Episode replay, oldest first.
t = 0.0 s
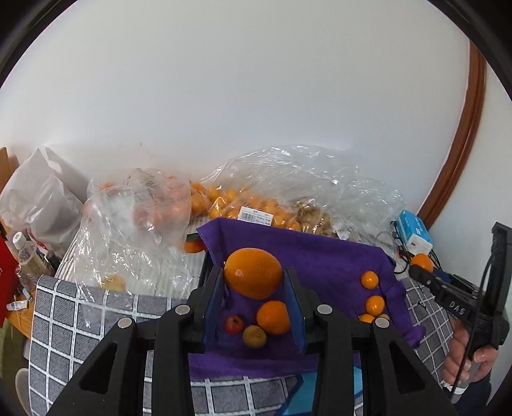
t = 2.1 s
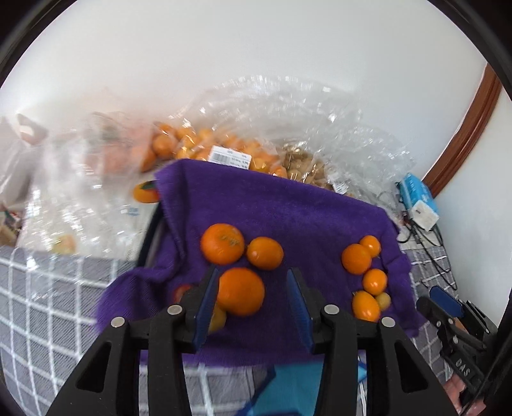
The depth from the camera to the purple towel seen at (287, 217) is 9.9 in.
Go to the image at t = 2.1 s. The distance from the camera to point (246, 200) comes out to 9.7 in.
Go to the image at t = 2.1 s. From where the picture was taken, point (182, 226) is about 7.8 in away.
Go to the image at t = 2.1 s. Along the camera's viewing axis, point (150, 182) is 9.3 in out.
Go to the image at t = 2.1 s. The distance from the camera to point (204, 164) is 8.9 in.
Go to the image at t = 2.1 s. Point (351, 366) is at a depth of 1.7 in.
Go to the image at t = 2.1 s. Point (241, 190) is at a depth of 9.5 in.
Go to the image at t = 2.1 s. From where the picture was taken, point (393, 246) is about 9.6 in away.
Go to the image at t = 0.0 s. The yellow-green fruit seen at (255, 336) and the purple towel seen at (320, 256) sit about 7.5 in from each other.
